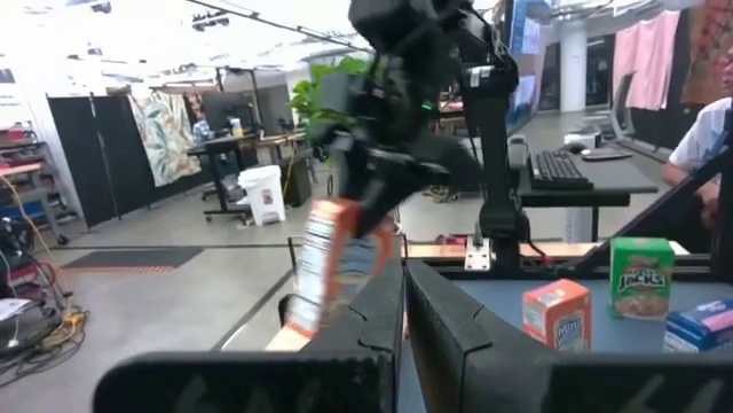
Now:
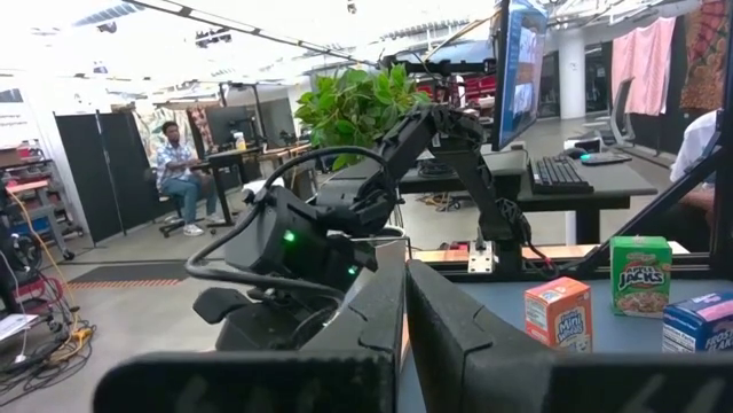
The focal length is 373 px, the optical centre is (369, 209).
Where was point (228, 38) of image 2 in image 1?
[226, 21]
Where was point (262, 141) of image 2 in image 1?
[259, 128]
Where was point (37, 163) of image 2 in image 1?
[30, 145]
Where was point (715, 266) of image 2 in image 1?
[715, 269]
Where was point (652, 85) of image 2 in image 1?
[653, 79]
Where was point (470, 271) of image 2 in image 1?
[466, 267]
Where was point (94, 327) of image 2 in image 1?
[87, 313]
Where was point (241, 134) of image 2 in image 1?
[237, 121]
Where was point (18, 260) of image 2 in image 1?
[10, 244]
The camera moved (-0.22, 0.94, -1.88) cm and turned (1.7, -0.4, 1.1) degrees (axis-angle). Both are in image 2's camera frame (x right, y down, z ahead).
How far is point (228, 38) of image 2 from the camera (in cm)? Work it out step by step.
In image 1: (226, 21)
Lens distortion: small
With the camera's turn undone = (226, 21) rotated by (-1.7, 0.4, -1.1) degrees = (228, 38)
Disparity in x = 228 - 228 = 0 px, too small to triangulate
Depth by eye ~ 469.4 cm
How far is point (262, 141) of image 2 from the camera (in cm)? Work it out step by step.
In image 1: (259, 128)
Lens distortion: small
With the camera's turn undone = (259, 128) rotated by (-1.7, 0.4, -1.1) degrees = (261, 142)
Disparity in x = 261 - 262 = -1 px, too small to triangulate
Depth by eye ~ 428.2 cm
